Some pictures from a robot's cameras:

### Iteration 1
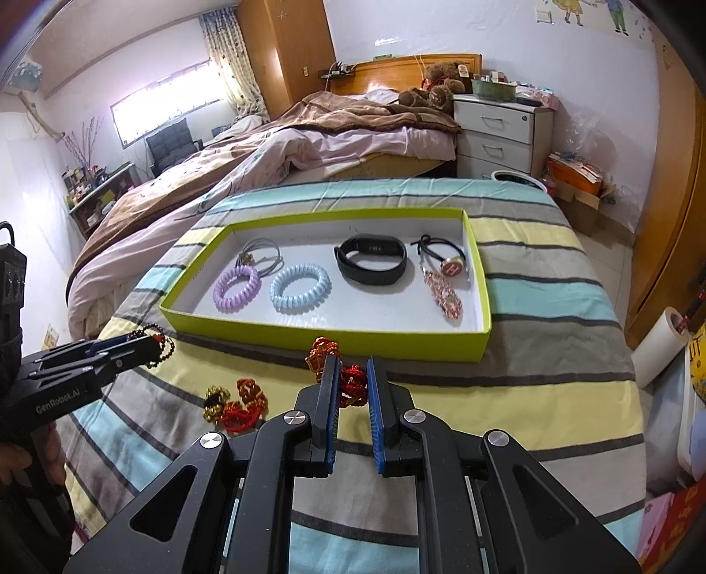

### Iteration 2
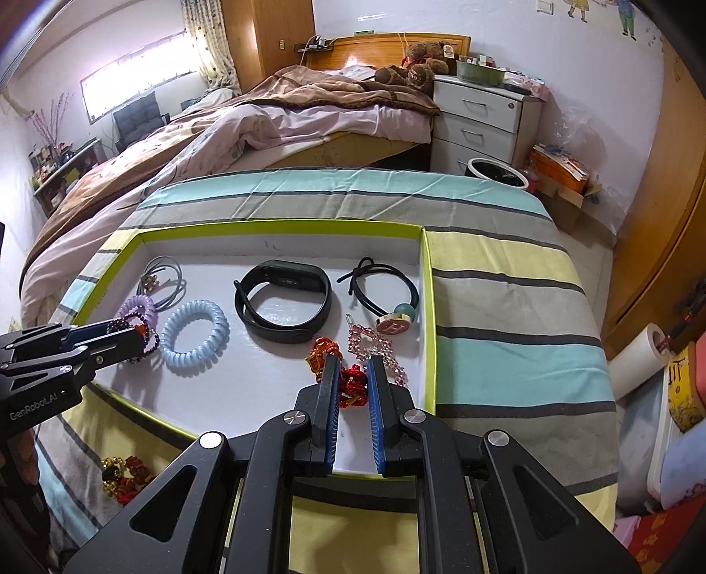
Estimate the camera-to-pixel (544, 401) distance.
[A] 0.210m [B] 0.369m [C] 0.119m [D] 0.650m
[C]

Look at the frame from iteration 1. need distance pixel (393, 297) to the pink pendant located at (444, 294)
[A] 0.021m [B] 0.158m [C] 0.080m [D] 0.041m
[D]

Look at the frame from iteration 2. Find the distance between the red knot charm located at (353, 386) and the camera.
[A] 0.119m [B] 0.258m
[A]

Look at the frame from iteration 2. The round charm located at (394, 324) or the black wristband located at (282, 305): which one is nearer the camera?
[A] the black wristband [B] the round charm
[B]

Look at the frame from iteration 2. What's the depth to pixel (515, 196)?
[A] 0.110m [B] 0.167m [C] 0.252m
[C]

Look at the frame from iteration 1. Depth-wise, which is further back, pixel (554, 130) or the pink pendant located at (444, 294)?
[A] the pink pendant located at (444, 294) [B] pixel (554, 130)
[B]

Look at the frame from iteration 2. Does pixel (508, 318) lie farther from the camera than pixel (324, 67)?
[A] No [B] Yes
[A]

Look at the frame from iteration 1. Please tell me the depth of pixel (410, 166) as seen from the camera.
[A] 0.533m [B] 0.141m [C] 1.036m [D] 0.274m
[C]

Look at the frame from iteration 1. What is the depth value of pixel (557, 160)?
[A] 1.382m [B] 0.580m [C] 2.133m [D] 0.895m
[D]

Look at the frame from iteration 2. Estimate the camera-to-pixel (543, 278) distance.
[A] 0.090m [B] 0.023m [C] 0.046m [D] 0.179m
[D]

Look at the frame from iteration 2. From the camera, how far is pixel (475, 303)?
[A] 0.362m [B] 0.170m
[B]

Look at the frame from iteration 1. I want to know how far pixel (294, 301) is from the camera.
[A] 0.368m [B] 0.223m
[B]

